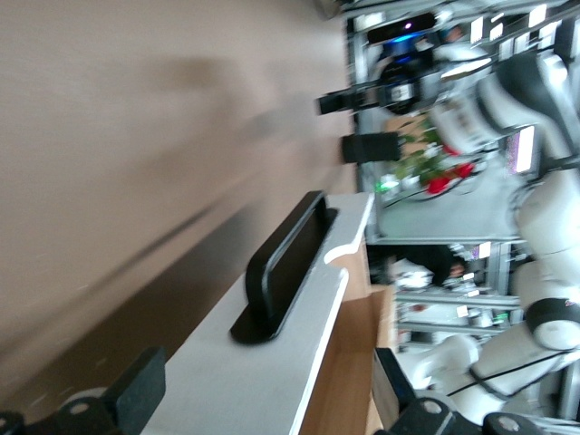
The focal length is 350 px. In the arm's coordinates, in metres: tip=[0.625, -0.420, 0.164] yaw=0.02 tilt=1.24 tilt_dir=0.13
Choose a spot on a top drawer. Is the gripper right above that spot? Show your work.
Top drawer: pixel (273, 362)
Spot straight below the gripper: (20, 325)
Error right in the picture ~ 0.024 m
Error up in the picture ~ -0.013 m
Picture right, in the arm's axes = (cos(yaw), sin(yaw)) = (cos(0.02), sin(0.02)) = (1.000, 0.020)
Picture up, in the arm's axes = (-sin(yaw), cos(yaw)) = (-0.020, 1.000)
Move = error right * picture right + error up * picture up = 0.024 * (1.000, 0.020) + (-0.013) * (-0.020, 1.000) = (0.024, -0.013) m
Goal = tip + move = (0.625, -0.420) + (0.024, -0.013) = (0.649, -0.433) m
Distance to move = sqrt(0.024**2 + (-0.013)**2) = 0.027 m
Lined up (within 0.02 m)? 0.027 >= 0.02, so no
